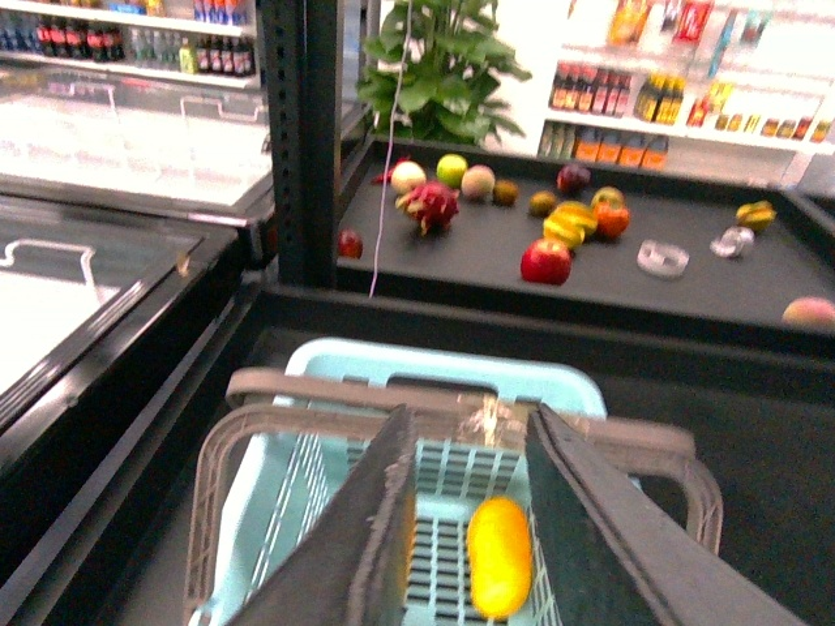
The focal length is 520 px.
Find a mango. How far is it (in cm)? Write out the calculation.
Location: (499, 553)
Edges: (469, 559), (532, 556)
Size in pixels = sqrt((532 - 469)**2 + (559 - 556)**2) = 63 px
True size ~ 6.0 cm
Depth = focal length * true size / size in pixels = 520 * 6.0 / 63 = 49.5 cm
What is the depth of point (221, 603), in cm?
30.7
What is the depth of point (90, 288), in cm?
77.3
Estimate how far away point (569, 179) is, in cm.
144.3
